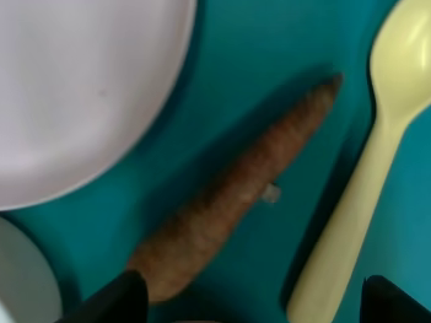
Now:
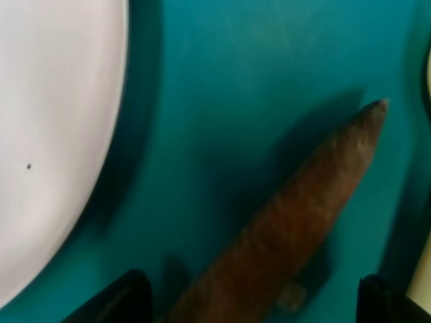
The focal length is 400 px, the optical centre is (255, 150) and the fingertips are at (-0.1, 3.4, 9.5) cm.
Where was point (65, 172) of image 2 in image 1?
[131, 100]
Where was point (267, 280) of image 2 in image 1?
[262, 175]
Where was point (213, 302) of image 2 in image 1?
[226, 187]
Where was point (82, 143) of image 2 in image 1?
[147, 82]
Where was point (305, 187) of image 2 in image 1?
[288, 119]
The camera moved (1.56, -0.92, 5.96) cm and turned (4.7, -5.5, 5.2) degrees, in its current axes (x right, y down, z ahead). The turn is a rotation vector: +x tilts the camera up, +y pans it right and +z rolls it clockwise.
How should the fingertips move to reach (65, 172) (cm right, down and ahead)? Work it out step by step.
In image 1: (131, 100)
Lens distortion: small
Without the rotation = (131, 100) rotated by (-4.7, 5.5, -5.2) degrees = (170, 143)
Disparity in x = 170 - 65 = 105 px
Pixels from centre = 170 - 255 = -85 px
Depth = (focal length * move right - pixels from centre * move ahead) / disparity = (400 * 1.56 - (-85) * 5.96) / 105 = (624 - (-506.6)) / 105 = 1130.6 / 105 = 10.8 cm
Right of the camera = (x - centre x) * depth / focal length = (65 - 255) * 10.8 / 400 = -5.1 cm
Down from the camera = (y - centre y) * depth / focal length = (172 - 150) * 10.8 / 400 = 0.6 cm
Offset = (right, down, depth) - fingertips = (-5.1, 0.6, 10.8) - (-0.1, 3.4, 9.5) = (-5.0, -2.8, 1.3) cm
If I closed now, would that point be between the fingertips? no
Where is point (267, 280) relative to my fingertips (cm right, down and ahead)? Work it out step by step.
In image 1: (262, 175)
Lens distortion: small
Without the rotation = (262, 175) rotated by (-4.7, 5.5, -5.2) degrees = (305, 206)
Disparity in y = 206 - 280 = -74 px
Pixels from centre = 206 - 150 = 56 px
Depth = (focal length * move down - pixels from centre * move ahead) / disparity = (400 * (-0.92) - 56 * 5.96) / (-74) = (-368 - 333.76) / (-74) = -701.76 / (-74) = 9.5 cm
Right of the camera = (x - centre x) * depth / focal length = (267 - 255) * 9.5 / 400 = 0.3 cm
Down from the camera = (y - centre y) * depth / focal length = (280 - 150) * 9.5 / 400 = 3.1 cm
Offset = (right, down, depth) - fingertips = (0.3, 3.1, 9.5) - (-0.1, 3.4, 9.5) = (0.4, -0.3, 0.0) cm
If I closed now, would that point be between the fingertips? yes
